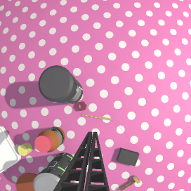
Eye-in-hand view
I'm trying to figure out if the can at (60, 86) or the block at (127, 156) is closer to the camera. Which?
the can
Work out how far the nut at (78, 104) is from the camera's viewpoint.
35.7 centimeters
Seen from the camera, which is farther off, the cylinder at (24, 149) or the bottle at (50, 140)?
the cylinder
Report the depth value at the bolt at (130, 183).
33.8 centimeters
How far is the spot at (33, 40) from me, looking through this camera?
38.3 centimeters
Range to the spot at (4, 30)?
38.9 centimeters
